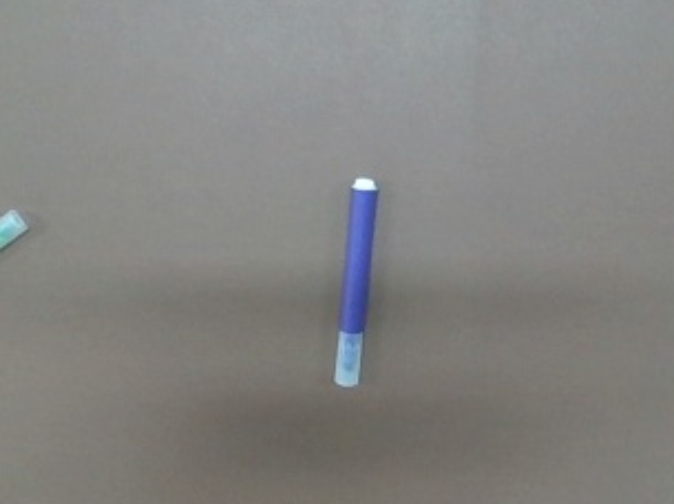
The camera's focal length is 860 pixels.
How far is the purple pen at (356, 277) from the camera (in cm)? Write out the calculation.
Actual size ≈ 13.5 cm
Edges: (347, 386), (366, 177)
Size in pixels = √((366 − 347)² + (386 − 177)²) = 210 px
Depth = focal length × actual size ÷ size in pixels = 860 × 13.5 ÷ 210 = 55.3 cm
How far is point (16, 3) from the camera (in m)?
0.523
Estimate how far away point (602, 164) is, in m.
0.522
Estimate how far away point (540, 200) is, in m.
0.529
